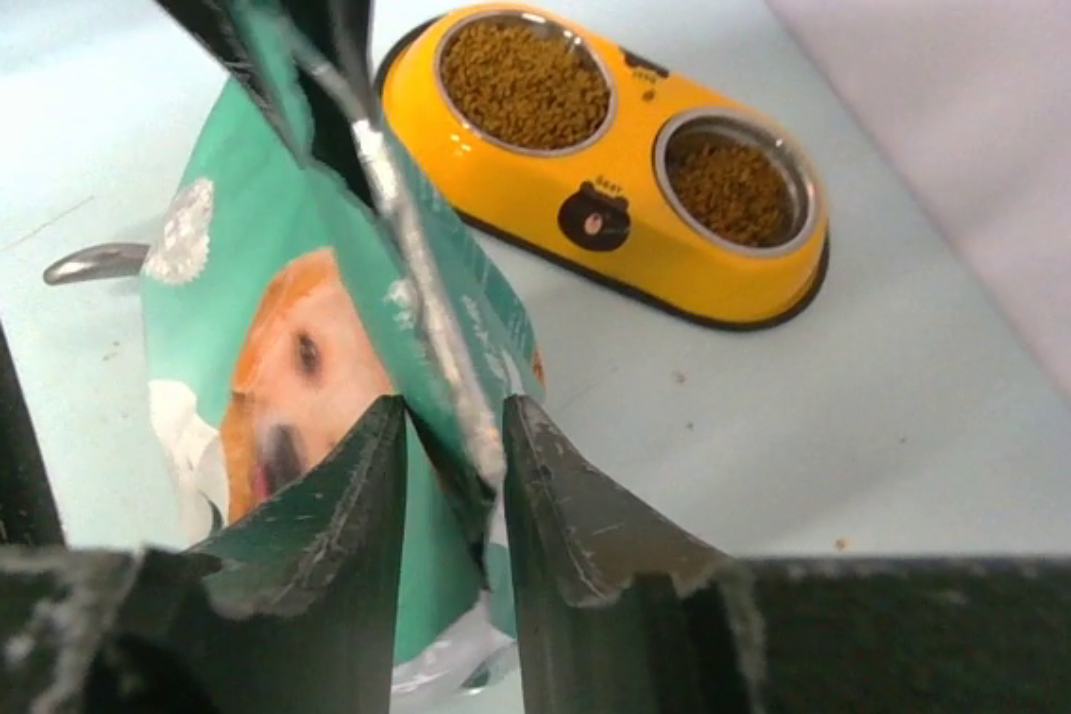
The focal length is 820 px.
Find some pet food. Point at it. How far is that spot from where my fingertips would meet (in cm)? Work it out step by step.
Where the fingertips would meet: at (455, 410), depth ≈ 14.9 cm
Pet food: at (526, 85), depth ≈ 60.0 cm
Forward = object depth − fingertip depth = 60.0 − 14.9 = 45.1 cm
Right of the fingertips ≈ 5.1 cm
Down from the fingertips ≈ -18.8 cm
Straight-line distance = √(forward² + right² + down²) = √(45.1² + 5.1² + (-18.8)²) = 49.1 cm
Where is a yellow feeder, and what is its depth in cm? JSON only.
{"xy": [577, 201], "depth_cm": 56.7}
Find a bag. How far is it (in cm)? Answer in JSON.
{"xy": [276, 293], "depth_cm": 24.7}
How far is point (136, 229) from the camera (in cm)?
52.8
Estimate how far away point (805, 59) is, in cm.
75.2
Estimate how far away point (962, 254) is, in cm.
68.4
